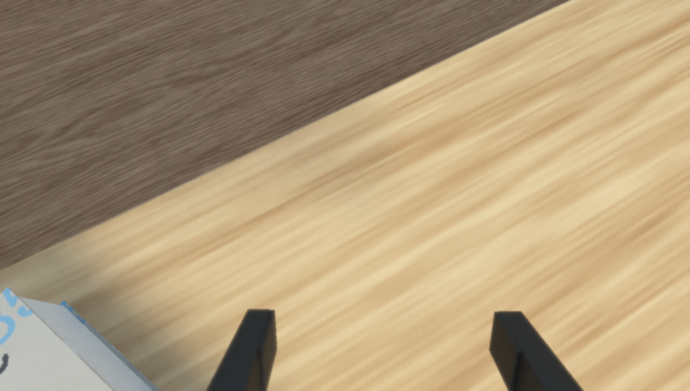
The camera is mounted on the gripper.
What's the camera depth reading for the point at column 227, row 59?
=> It's 101.3 cm away.
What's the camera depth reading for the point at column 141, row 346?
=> It's 16.6 cm away.
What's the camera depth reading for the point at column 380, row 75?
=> It's 100.4 cm away.
